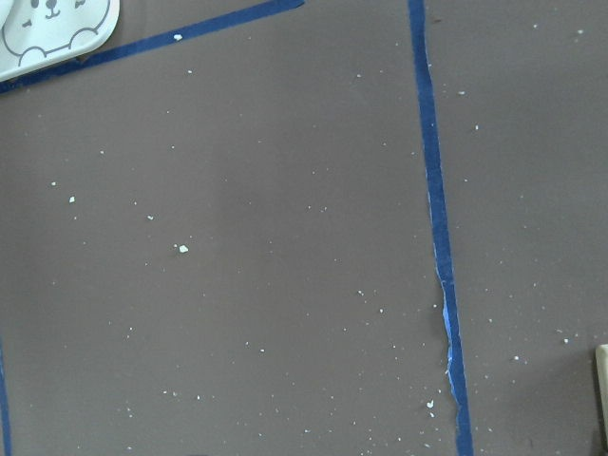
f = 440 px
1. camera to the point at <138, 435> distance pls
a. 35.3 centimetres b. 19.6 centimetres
a
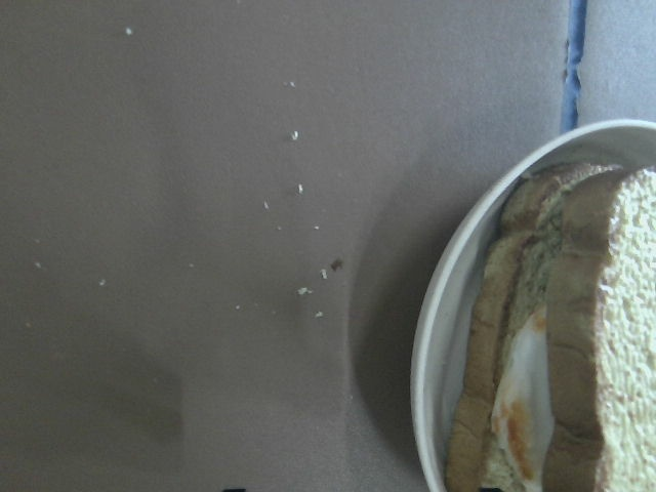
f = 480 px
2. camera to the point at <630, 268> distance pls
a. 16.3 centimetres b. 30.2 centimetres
a
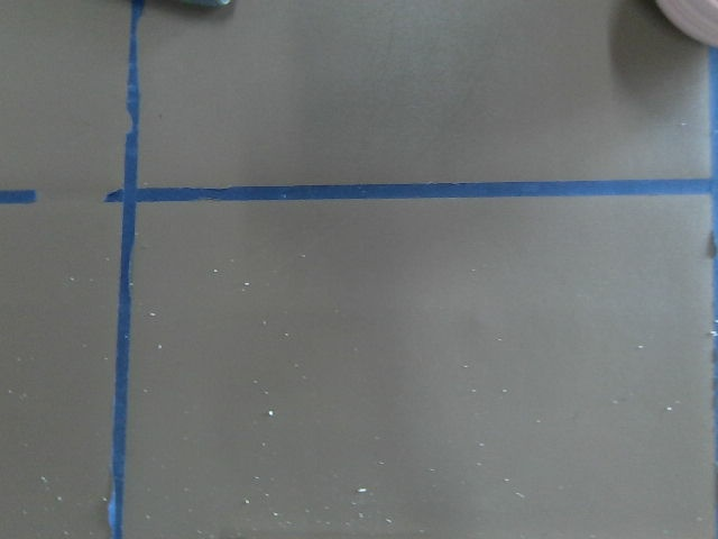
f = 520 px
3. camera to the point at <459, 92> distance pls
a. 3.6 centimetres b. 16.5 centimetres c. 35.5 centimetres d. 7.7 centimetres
c
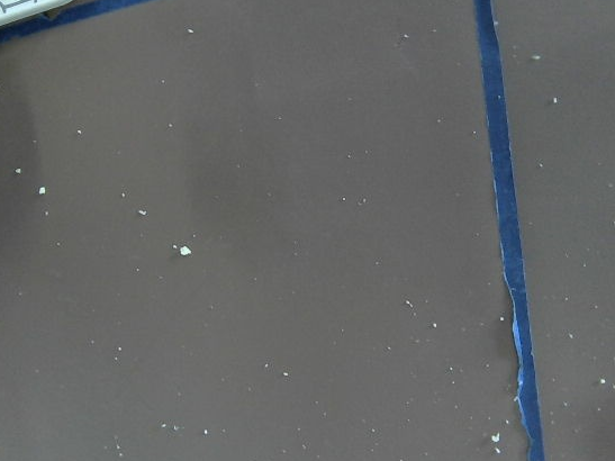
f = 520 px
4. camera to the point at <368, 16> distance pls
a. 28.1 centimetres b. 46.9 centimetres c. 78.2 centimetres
a
